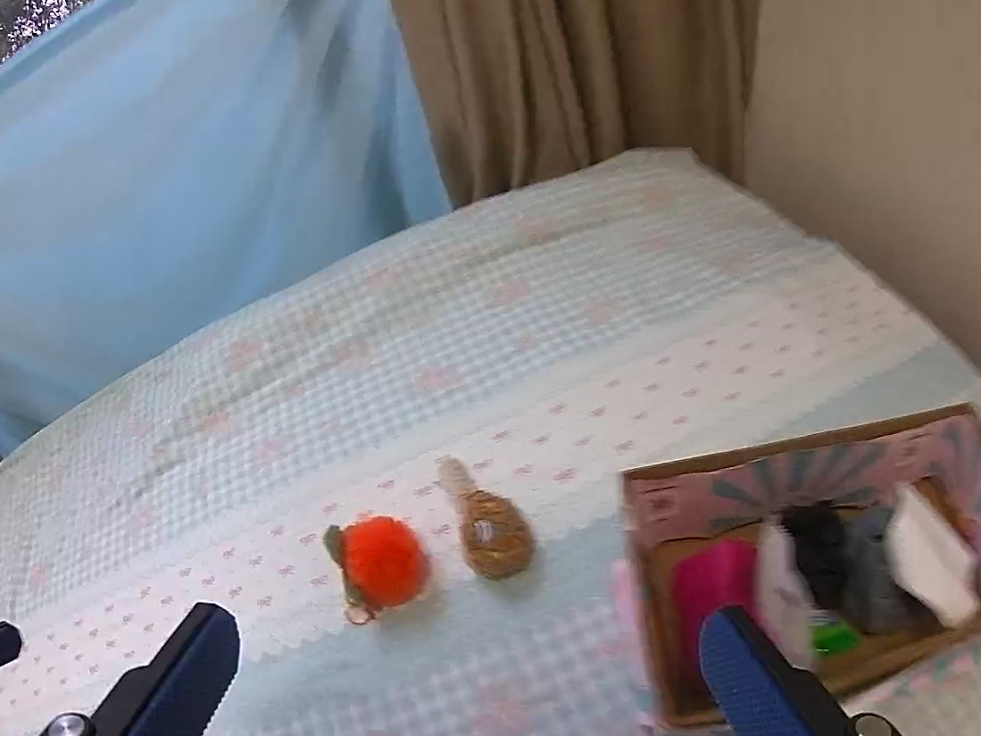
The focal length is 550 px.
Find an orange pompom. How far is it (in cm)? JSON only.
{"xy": [386, 563], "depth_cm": 43.6}
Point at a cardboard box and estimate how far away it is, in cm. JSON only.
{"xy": [679, 506], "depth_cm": 38.5}
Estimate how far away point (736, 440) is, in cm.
46.1
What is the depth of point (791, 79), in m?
0.61
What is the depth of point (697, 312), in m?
0.57
